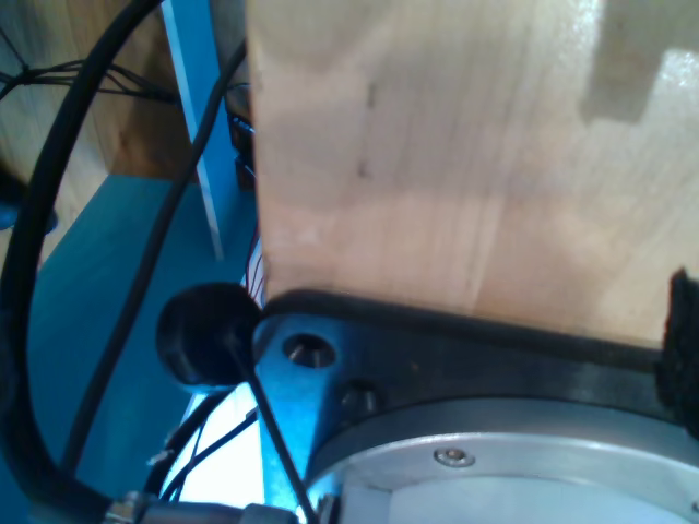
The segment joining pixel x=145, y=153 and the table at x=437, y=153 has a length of 117 centimetres.
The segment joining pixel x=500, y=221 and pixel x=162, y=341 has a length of 8 centimetres.
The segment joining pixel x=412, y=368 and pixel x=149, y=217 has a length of 117 centimetres.
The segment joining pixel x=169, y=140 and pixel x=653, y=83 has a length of 115 centimetres.
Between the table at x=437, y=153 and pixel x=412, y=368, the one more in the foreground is the table at x=437, y=153.
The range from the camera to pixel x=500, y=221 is 11 centimetres.
